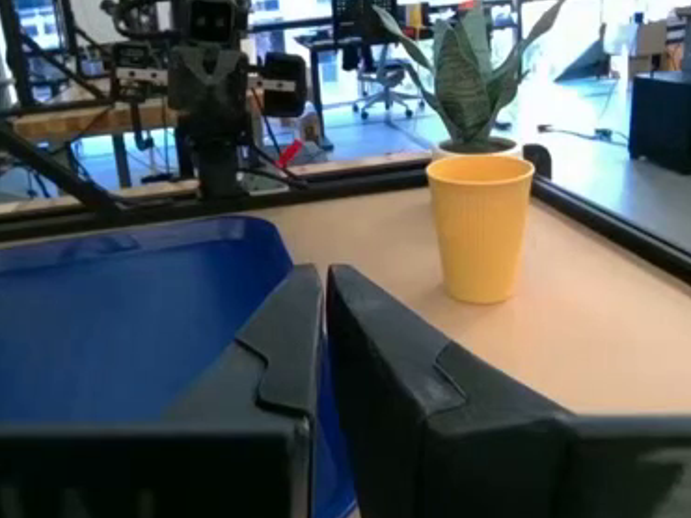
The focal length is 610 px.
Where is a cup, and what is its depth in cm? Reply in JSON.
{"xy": [479, 185], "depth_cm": 46.4}
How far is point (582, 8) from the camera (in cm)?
475.9
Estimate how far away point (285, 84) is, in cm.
71.1
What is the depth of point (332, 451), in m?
0.331
